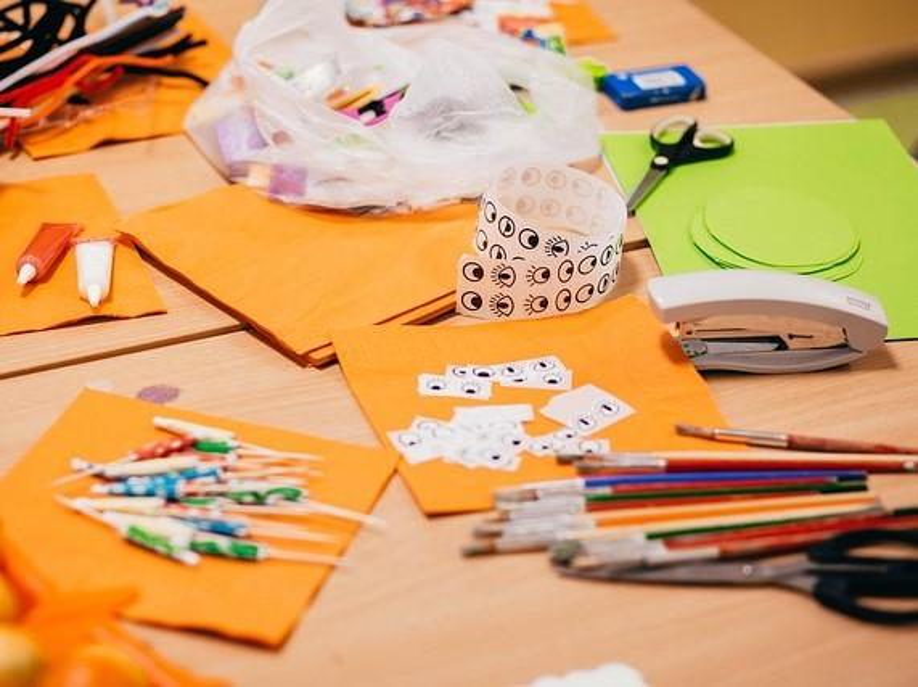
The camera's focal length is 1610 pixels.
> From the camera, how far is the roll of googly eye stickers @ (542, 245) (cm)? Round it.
94 cm from the camera.
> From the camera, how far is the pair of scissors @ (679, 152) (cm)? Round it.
110 cm from the camera.
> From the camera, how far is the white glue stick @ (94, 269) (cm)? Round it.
97 cm from the camera.
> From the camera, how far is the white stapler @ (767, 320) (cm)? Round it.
93 cm from the camera.
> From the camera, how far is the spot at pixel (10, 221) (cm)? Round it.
103 cm from the camera.
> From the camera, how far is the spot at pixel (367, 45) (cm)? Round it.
115 cm from the camera.
